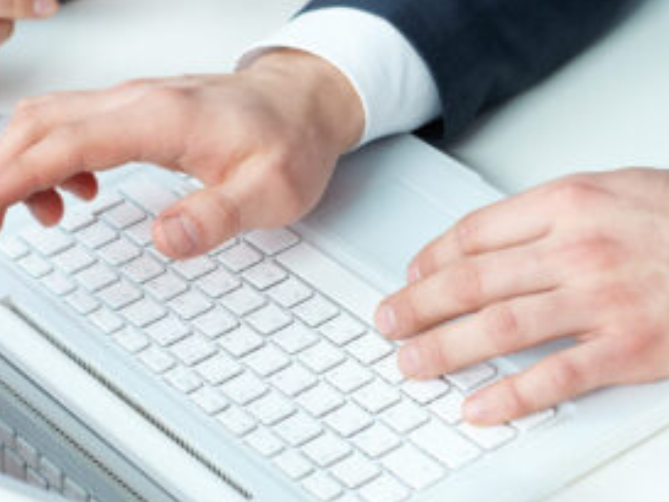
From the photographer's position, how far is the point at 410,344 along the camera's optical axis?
807mm

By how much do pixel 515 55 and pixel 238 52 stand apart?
21 cm

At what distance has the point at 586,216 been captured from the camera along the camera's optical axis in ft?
2.83

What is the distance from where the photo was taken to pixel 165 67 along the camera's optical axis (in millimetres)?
1125

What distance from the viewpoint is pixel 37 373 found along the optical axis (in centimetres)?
84

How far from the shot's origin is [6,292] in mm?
887

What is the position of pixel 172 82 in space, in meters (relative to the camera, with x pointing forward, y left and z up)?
(0.97, 0.10, 0.10)

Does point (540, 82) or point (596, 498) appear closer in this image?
point (596, 498)

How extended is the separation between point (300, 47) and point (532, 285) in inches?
11.2

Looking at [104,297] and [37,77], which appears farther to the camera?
[37,77]

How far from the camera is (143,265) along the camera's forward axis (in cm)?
91

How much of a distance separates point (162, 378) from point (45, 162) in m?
0.15

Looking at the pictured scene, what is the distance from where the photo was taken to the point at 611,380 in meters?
0.80

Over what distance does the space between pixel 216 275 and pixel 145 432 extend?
0.13 meters

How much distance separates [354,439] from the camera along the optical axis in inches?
30.5

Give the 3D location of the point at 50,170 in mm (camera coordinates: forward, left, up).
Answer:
(886, 156, 45)

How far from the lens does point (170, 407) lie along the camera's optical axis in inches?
31.6

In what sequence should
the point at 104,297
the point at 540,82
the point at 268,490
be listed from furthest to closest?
the point at 540,82
the point at 104,297
the point at 268,490

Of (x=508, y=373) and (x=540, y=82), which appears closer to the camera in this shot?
(x=508, y=373)

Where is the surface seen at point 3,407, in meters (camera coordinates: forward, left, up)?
(0.81, 0.17, -0.08)

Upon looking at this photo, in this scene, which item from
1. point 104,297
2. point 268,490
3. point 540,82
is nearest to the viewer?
point 268,490

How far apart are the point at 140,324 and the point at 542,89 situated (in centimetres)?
37

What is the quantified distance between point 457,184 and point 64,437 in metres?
0.30
